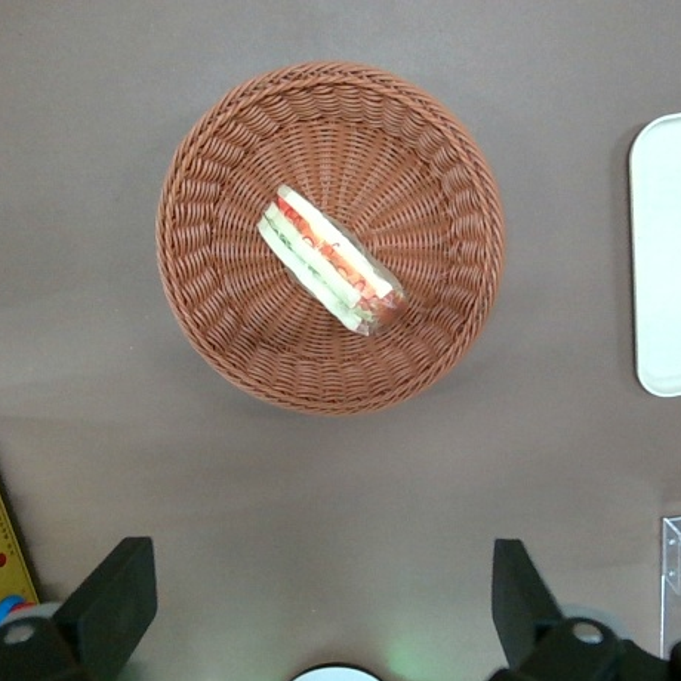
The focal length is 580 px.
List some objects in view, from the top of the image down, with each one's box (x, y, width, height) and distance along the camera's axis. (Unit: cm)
1. brown wicker basket: [157, 64, 346, 351], 50.0 cm
2. wrapped sandwich: [258, 185, 148, 150], 45.1 cm

